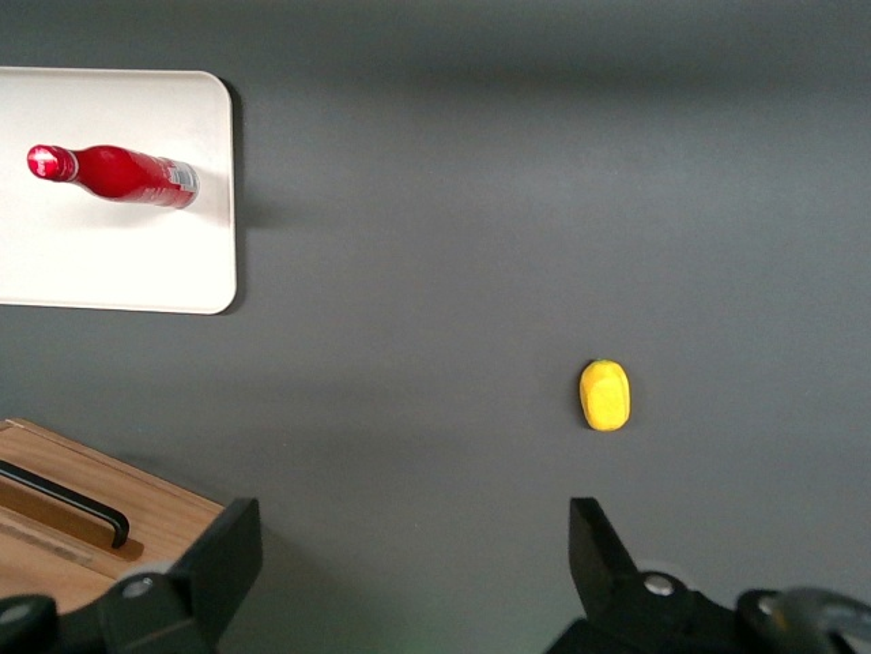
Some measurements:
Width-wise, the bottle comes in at 4.7 cm.
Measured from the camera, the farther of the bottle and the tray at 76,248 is the tray.
